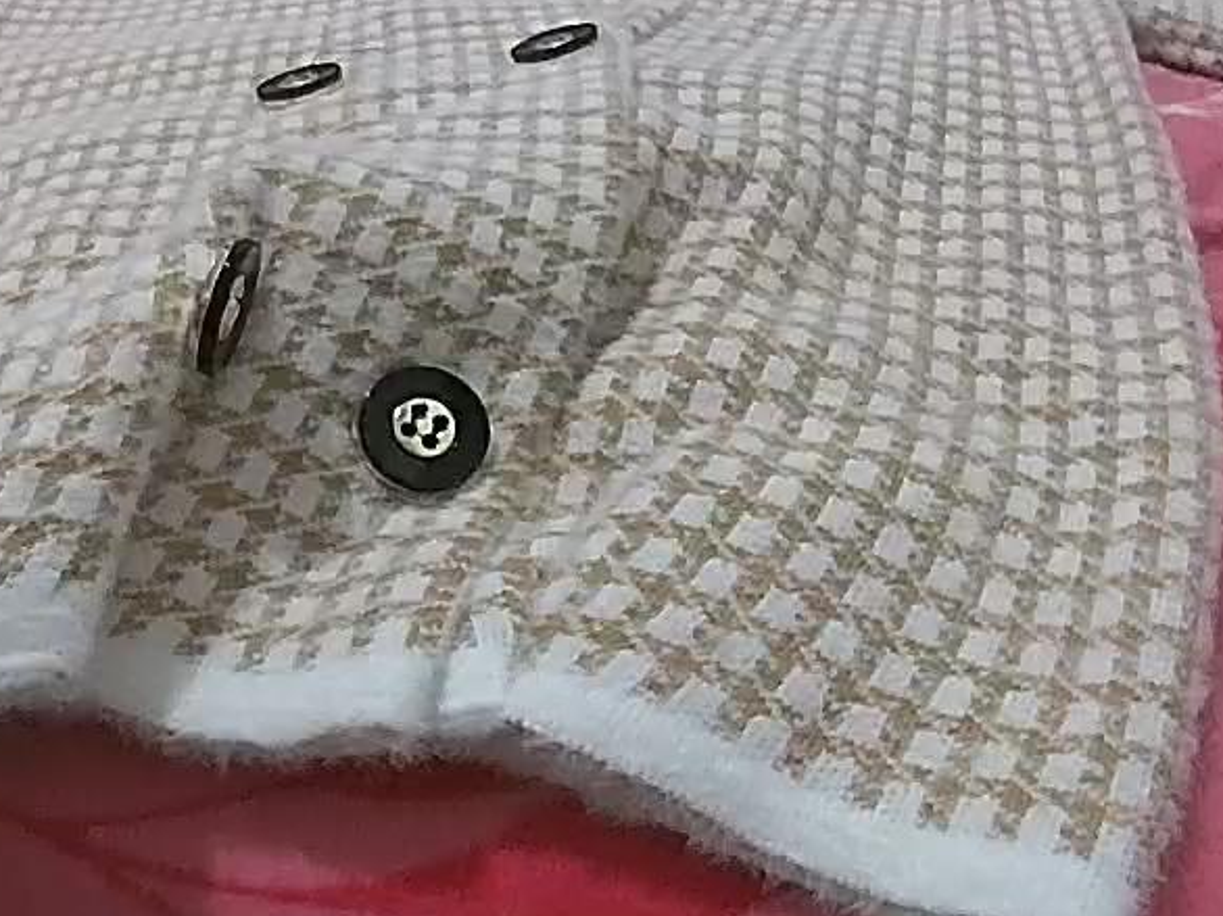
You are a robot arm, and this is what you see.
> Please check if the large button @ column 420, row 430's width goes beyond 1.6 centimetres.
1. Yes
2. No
1
